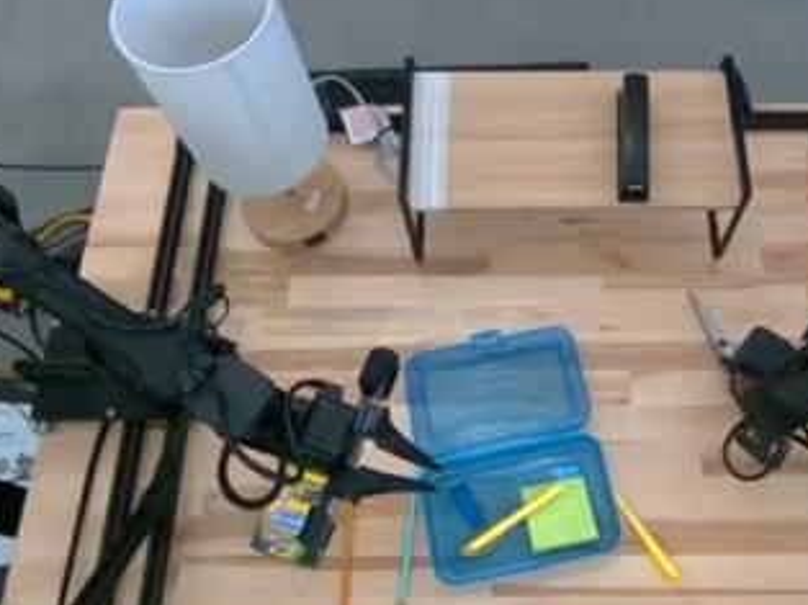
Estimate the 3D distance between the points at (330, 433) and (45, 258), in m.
0.287
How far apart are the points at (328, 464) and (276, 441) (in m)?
0.050
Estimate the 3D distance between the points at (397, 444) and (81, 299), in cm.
30.1
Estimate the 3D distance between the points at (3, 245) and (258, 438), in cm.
26.6
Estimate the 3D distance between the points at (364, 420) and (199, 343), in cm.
16.5
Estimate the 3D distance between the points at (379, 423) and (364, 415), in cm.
2.8
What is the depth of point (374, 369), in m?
0.753
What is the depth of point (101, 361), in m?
0.879
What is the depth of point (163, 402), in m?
0.732
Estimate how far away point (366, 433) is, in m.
0.747
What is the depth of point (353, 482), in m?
0.707
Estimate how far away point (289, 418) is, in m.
0.727
